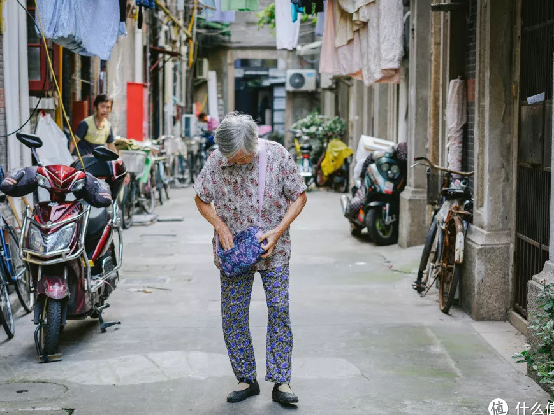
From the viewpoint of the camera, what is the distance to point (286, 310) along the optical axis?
5467mm

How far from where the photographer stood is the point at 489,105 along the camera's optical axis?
7580mm

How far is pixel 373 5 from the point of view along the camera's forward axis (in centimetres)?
1046

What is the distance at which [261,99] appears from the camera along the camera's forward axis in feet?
119

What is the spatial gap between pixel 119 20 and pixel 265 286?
4408 millimetres

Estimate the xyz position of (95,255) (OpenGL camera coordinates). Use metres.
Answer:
(-1.48, -0.39, -7.13)

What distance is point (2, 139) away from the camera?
8.53 m

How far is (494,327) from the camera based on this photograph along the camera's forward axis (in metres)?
7.47

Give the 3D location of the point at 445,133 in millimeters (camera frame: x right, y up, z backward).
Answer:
(1897, 838, -9958)

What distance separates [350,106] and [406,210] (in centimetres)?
1063

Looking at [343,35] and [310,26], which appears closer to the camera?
[343,35]

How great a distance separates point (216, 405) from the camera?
18.0ft

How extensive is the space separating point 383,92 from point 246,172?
38.7 ft

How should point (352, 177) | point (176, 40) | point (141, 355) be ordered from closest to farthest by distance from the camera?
point (141, 355)
point (352, 177)
point (176, 40)

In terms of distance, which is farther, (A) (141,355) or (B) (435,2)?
(B) (435,2)

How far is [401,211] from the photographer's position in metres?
12.1

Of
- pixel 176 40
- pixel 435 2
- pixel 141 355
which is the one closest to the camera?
pixel 141 355

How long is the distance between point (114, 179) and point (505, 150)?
3.36 m

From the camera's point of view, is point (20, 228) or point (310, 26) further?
point (310, 26)

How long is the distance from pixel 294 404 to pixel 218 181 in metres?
1.47

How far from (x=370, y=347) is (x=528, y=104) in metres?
2.33

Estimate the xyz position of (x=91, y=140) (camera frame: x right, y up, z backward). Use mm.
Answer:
(-2488, 894, -11711)

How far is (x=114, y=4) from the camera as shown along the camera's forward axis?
28.8ft
